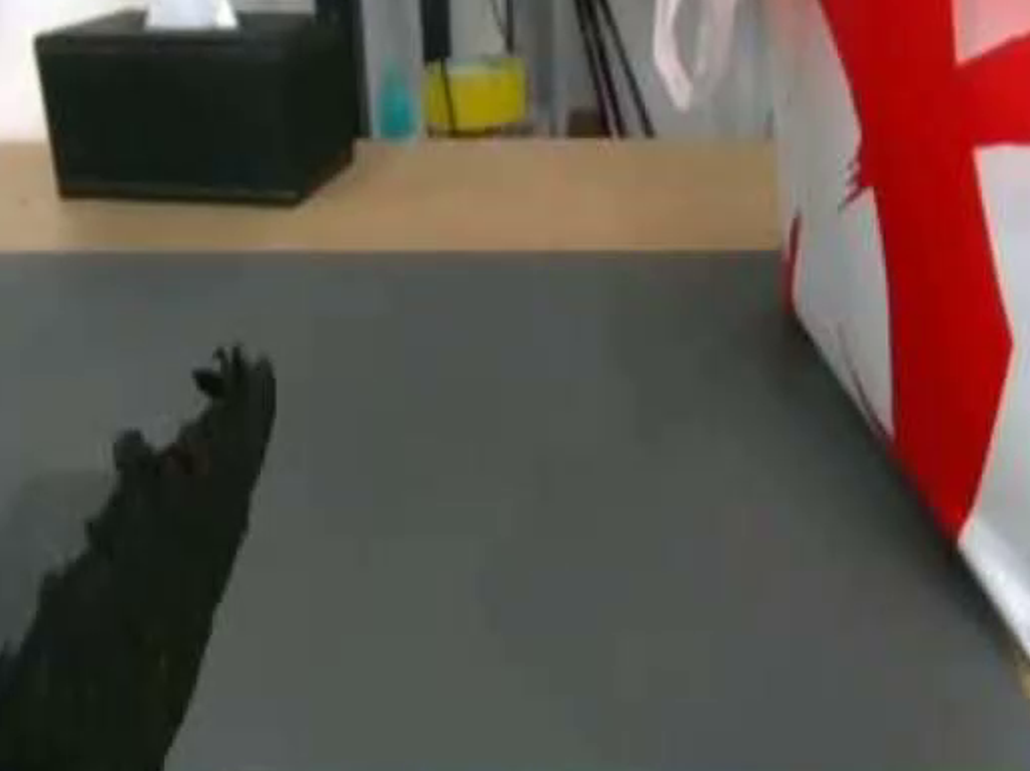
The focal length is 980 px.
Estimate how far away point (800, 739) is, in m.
0.312
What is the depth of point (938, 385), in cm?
34.2
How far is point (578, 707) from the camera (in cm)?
32.5
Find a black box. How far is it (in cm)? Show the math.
Position in the image: (239, 117)
Edges: (44, 104), (358, 109)
Span in pixels = sqrt((358 - 44)^2 + (109 - 104)^2) = 314 px
True span ≈ 23.5 cm
Distance = focal length * true span / span in pixels = 980 * 23.5 / 314 = 73.3 cm
